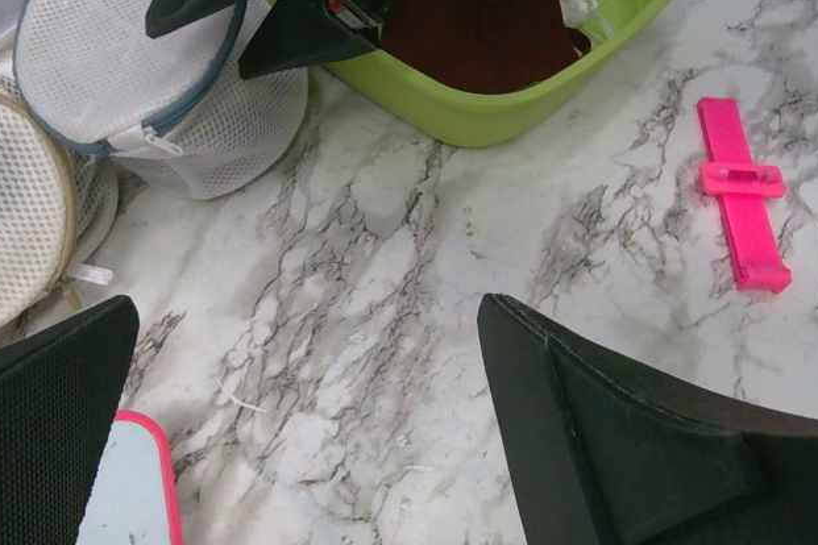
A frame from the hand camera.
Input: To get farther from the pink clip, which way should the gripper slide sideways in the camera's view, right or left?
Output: Left.
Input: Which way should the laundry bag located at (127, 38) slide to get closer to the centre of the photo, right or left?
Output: Right.
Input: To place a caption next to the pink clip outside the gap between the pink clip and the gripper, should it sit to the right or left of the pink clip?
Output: Right.
